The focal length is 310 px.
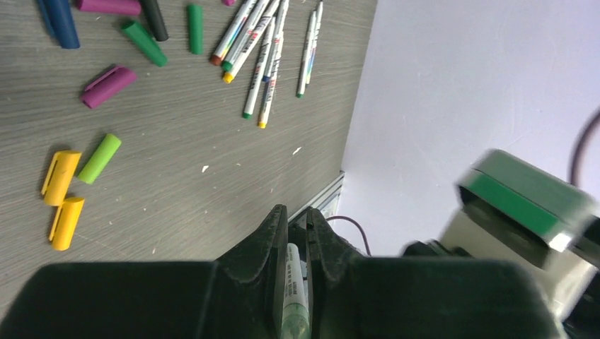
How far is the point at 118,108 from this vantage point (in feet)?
0.803

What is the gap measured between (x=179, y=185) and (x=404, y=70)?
59.1cm

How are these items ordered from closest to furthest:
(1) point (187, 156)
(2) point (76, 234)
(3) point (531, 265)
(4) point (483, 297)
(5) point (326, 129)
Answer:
1. (4) point (483, 297)
2. (3) point (531, 265)
3. (2) point (76, 234)
4. (1) point (187, 156)
5. (5) point (326, 129)

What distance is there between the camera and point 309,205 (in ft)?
2.367

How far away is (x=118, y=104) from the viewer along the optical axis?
24.4cm

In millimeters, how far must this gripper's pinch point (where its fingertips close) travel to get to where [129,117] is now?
188

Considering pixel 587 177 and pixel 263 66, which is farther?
pixel 587 177

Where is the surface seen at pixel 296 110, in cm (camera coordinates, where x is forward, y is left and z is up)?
(51.5, 0.5, 10.3)

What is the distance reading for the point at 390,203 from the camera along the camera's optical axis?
33.17 inches

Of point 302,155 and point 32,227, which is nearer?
point 32,227

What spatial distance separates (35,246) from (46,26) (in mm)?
156

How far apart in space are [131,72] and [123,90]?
2.0cm

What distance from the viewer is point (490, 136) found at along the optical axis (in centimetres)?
68.0

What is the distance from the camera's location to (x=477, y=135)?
0.691 m

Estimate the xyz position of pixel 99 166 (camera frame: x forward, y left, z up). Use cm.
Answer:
(23.7, 15.7, 0.4)

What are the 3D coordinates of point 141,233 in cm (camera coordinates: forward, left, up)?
(30.9, 16.1, -6.3)

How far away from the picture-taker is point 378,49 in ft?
2.364

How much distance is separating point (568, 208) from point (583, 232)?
1.0cm

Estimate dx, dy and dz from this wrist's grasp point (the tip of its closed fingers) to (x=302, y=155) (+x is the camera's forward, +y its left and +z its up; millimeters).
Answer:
(448, -7, 48)

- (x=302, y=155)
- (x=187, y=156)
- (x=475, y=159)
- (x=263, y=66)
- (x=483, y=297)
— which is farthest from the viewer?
(x=475, y=159)

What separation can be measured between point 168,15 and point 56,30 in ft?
0.294

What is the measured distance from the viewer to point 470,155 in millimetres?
710

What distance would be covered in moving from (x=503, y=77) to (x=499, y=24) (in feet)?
0.344

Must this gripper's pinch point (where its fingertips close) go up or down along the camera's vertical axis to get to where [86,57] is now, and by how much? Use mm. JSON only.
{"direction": "up", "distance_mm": 98}

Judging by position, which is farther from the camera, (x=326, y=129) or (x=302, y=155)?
(x=326, y=129)

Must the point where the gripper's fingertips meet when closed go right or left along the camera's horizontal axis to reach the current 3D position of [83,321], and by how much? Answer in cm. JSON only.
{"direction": "left", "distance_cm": 1.9}

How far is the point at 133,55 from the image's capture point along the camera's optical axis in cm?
24.1
